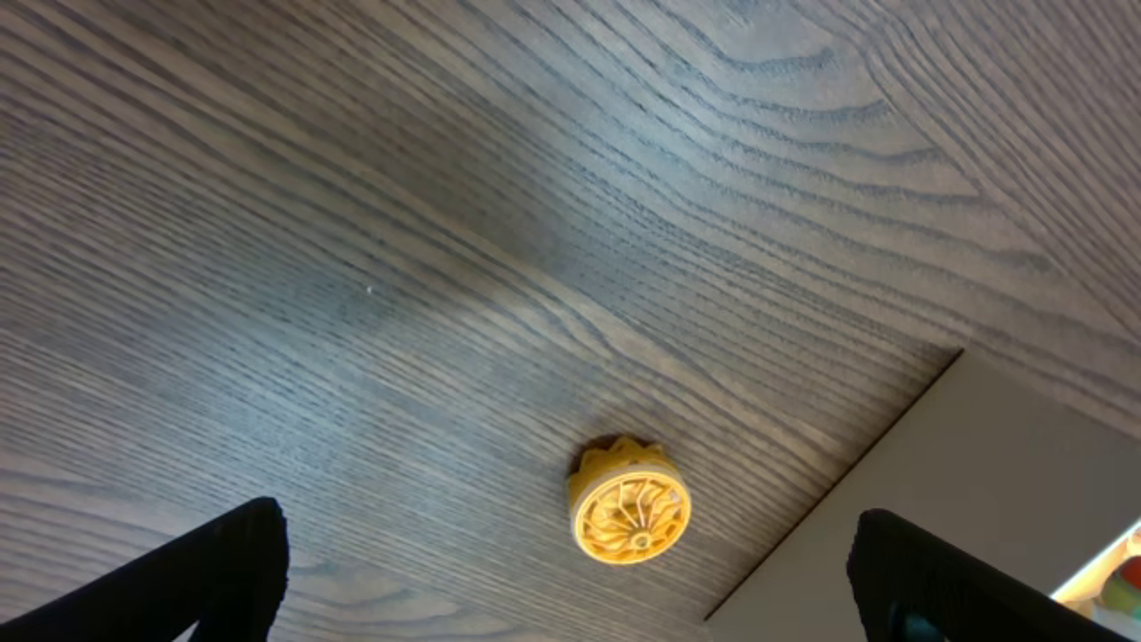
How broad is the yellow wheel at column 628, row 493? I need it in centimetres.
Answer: 4.8
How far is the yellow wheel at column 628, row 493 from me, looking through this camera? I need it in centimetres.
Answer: 23.6
